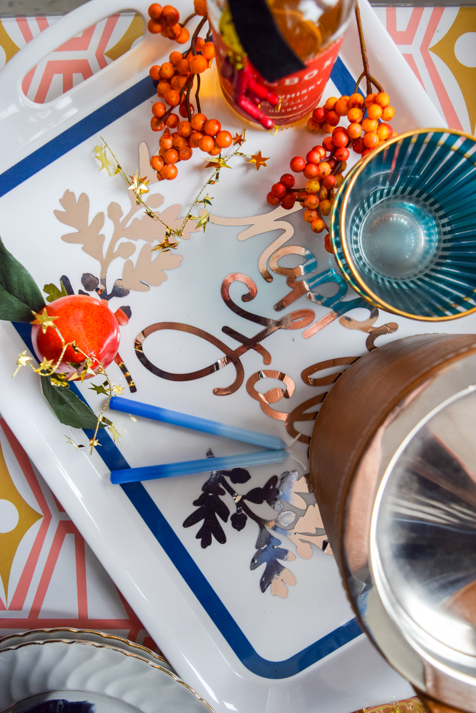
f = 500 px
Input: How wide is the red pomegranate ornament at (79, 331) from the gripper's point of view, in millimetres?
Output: Looks like 50 millimetres.
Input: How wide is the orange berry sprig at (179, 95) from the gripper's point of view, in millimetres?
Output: Looks like 48 millimetres.
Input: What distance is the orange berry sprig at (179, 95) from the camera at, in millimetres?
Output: I'd estimate 291 millimetres.
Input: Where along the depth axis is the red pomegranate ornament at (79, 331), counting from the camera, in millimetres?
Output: Depth: 283 millimetres.
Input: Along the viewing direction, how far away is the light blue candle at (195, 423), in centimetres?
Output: Its depth is about 30.9 centimetres.
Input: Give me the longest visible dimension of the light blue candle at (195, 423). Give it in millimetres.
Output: My estimate is 111 millimetres.
